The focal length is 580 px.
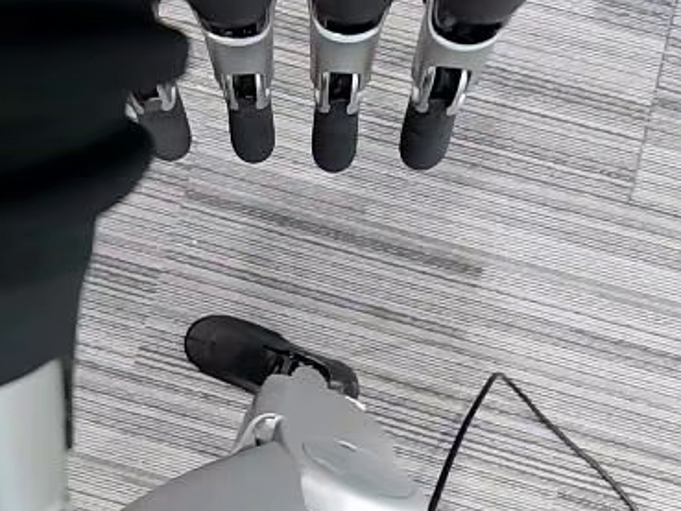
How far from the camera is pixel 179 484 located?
182mm

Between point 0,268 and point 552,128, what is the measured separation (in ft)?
2.17

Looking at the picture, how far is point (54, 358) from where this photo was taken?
0.07m

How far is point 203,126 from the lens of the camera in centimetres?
63.8

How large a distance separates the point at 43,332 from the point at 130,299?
0.57m

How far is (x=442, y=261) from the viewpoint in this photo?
0.63 m

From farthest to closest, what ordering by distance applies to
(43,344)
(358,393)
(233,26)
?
(358,393) > (233,26) > (43,344)

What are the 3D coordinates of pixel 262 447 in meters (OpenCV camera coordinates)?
(-0.036, 0.090, 0.265)

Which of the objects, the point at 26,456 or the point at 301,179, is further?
the point at 301,179

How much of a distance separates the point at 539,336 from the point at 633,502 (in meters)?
0.19

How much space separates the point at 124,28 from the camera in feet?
0.20

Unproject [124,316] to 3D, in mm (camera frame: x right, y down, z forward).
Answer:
(-231, 65, 606)

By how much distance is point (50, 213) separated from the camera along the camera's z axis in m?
0.06

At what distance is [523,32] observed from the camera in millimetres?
667

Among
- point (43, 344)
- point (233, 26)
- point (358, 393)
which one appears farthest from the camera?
point (358, 393)

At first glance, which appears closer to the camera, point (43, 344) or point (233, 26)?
point (43, 344)

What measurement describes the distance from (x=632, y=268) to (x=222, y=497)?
1.883 ft

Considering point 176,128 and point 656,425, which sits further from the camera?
point 656,425

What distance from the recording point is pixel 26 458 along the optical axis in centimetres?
7.2

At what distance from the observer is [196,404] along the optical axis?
595 millimetres

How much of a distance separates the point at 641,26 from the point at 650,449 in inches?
17.58

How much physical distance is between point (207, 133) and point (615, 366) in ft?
1.62

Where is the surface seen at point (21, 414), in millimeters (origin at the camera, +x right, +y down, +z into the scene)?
(-40, 20, 69)
